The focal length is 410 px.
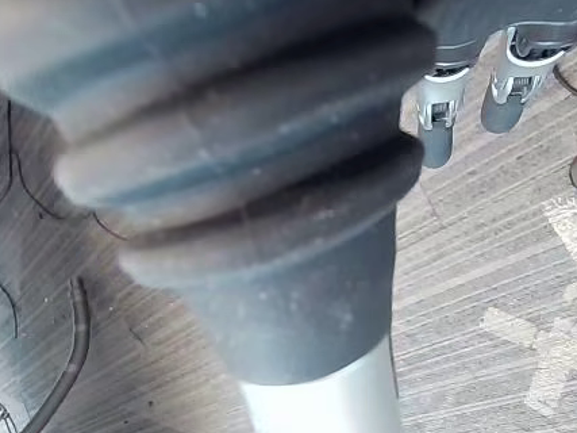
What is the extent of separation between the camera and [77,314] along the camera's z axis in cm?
109.4

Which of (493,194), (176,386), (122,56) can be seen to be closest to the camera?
(122,56)

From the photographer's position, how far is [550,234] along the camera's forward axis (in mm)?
578

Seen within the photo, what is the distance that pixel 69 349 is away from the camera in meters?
1.15

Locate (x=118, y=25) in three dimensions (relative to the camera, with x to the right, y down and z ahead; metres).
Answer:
(-0.017, -0.019, 0.043)

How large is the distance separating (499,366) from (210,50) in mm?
713

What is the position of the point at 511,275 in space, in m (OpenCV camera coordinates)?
(0.339, 0.090, 0.606)

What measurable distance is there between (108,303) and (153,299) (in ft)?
0.53

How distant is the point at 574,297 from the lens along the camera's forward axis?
0.57 m

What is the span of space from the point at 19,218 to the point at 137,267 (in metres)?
1.35

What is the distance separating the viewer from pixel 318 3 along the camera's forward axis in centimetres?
4.8

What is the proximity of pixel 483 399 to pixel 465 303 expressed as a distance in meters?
0.16

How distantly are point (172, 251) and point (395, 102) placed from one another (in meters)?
0.04

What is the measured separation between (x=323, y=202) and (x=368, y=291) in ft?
0.06

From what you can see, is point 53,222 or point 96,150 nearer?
point 96,150

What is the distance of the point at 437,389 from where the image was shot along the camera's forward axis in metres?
0.67

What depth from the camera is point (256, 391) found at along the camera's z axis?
0.205 ft

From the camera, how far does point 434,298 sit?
654 mm

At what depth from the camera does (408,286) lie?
0.67 metres

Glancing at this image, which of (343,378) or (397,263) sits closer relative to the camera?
(343,378)

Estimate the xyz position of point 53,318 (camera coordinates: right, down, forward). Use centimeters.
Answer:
(-66.0, 28.9, 116.4)

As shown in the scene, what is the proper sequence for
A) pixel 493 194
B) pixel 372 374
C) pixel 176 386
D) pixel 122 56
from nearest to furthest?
pixel 122 56, pixel 372 374, pixel 493 194, pixel 176 386
